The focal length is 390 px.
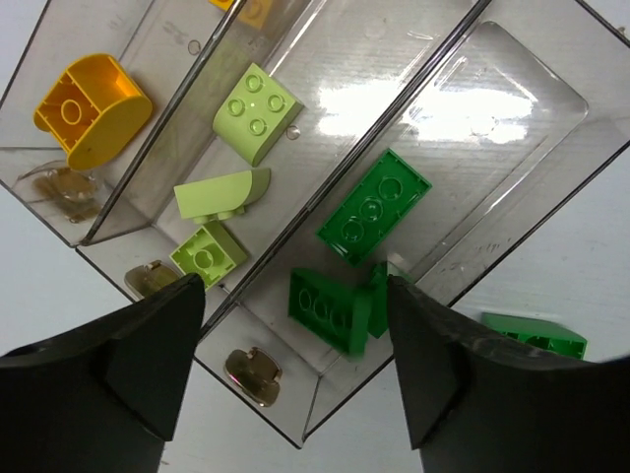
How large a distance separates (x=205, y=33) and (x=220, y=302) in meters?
0.163

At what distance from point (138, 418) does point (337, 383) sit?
14.8 cm

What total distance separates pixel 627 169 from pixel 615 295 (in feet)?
0.226

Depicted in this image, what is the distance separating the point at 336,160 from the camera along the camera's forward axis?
228 mm

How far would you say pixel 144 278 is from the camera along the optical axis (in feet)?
0.719

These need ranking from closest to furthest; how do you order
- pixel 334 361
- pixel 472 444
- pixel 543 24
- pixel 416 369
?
1. pixel 472 444
2. pixel 416 369
3. pixel 543 24
4. pixel 334 361

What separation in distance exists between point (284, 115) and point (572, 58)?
0.148 meters

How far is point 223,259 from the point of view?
23.8 centimetres

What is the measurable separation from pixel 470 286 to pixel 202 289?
114 mm

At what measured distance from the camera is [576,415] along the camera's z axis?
0.049 metres

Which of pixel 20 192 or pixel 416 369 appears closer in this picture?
pixel 416 369

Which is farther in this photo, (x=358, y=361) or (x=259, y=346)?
(x=259, y=346)

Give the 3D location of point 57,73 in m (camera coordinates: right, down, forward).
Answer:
(-0.138, -0.092, 0.210)

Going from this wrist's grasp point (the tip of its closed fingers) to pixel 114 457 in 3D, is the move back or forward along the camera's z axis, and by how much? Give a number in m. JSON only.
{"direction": "back", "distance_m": 0.065}

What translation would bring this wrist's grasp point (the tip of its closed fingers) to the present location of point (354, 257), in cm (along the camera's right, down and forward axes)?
(3.3, -0.6, 8.1)

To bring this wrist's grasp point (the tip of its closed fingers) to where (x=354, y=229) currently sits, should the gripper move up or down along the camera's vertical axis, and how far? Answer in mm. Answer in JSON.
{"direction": "up", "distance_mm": 23}

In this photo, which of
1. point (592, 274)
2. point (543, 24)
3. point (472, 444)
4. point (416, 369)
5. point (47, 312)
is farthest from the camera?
point (47, 312)

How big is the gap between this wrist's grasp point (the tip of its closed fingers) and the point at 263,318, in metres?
0.121

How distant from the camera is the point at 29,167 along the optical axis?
220mm

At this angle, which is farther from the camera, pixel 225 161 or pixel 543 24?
pixel 225 161

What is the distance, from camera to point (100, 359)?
7.7 cm

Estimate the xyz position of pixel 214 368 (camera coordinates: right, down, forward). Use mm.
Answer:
(-49, 67, 202)

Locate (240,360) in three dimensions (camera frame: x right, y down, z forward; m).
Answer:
(-0.038, 0.069, 0.221)

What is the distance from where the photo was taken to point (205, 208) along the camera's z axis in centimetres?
21.5

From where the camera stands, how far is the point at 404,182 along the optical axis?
0.214 meters

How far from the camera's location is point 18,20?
9.92 inches

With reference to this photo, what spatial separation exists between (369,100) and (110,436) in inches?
7.73
